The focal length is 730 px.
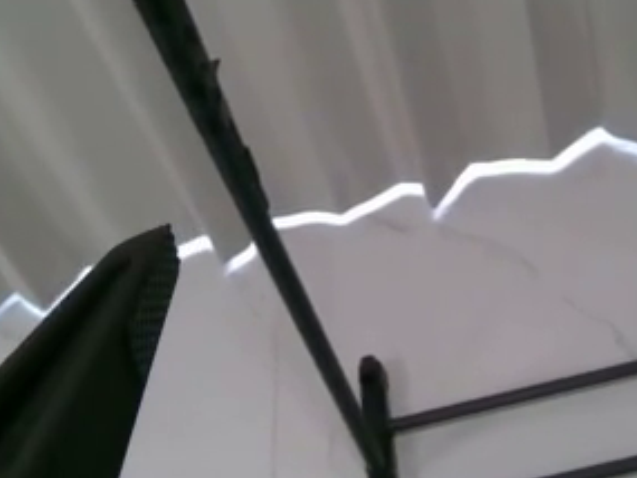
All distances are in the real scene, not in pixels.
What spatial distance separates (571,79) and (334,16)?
1.459 ft

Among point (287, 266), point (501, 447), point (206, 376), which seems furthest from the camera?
point (206, 376)

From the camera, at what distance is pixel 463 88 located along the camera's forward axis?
1.304 meters

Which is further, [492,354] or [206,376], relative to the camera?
[206,376]

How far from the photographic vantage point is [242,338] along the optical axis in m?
1.277

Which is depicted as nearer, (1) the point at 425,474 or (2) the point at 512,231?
(1) the point at 425,474

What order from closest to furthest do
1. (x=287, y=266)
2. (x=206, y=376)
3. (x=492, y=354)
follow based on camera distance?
(x=287, y=266) → (x=492, y=354) → (x=206, y=376)

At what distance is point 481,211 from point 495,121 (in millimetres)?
170

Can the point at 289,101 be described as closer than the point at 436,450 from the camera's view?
No

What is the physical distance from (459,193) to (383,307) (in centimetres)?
31.7

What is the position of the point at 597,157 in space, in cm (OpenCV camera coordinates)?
(54.5, -15.8, 136.1)

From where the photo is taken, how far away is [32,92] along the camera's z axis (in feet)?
4.221

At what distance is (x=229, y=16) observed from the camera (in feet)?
4.016

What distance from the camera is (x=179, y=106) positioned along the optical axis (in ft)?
4.192

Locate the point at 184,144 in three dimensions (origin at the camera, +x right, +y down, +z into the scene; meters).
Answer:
(-0.232, -0.167, 1.324)

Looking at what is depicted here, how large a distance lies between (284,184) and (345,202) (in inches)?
4.85

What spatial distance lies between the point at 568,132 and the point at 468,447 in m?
0.689

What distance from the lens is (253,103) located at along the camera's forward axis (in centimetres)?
131.6

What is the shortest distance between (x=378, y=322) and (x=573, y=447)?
397mm

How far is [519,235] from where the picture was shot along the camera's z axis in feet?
4.128

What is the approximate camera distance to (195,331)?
4.362 feet

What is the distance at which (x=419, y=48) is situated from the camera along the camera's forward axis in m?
1.254

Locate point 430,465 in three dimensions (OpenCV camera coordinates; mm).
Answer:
(152, 306, 950)
